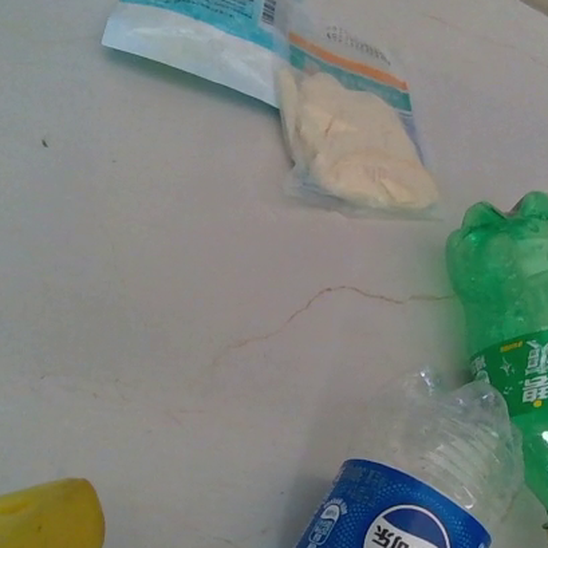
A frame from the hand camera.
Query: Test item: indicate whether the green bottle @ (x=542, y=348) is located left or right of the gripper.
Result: Right
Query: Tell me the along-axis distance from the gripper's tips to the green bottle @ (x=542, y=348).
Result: ~11.3 centimeters
